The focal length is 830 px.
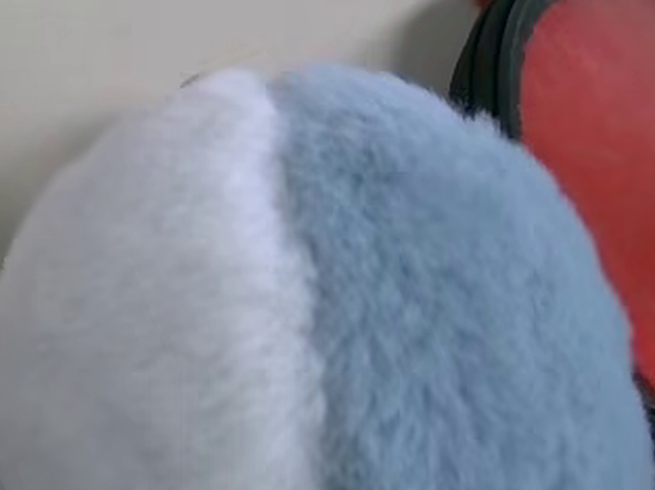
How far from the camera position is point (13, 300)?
2.85 inches

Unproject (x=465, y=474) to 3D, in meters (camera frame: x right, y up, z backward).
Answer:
(0.011, -0.018, -0.063)

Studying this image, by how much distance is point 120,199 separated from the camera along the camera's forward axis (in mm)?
70

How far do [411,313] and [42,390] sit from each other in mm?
31

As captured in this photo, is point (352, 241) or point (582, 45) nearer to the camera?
point (352, 241)

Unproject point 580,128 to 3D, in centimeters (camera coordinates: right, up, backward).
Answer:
(5.1, 2.3, -17.7)

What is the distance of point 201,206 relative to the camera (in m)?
0.067

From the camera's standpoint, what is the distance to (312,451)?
61 mm

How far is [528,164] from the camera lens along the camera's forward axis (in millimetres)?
78

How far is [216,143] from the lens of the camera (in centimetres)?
7.0

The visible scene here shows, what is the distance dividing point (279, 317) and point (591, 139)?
5.13 inches

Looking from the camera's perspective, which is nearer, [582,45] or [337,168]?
[337,168]

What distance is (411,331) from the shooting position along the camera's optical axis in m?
0.067

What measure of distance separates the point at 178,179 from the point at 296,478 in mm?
26

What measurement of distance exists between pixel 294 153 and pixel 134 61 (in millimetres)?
96

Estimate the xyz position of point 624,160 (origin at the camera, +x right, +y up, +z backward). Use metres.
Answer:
(0.061, 0.017, -0.179)

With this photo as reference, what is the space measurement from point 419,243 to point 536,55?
0.121 m

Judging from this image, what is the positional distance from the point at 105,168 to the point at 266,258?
21mm

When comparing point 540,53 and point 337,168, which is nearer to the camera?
point 337,168

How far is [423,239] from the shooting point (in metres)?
0.069

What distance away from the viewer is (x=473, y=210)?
0.234ft
